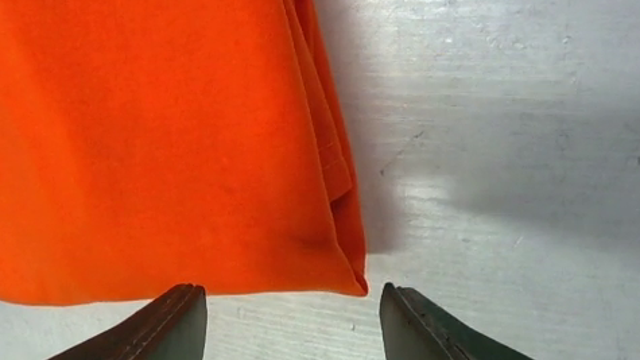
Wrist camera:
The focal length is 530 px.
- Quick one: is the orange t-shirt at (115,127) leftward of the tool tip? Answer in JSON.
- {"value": true}
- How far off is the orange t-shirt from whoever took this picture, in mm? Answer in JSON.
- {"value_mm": 190}
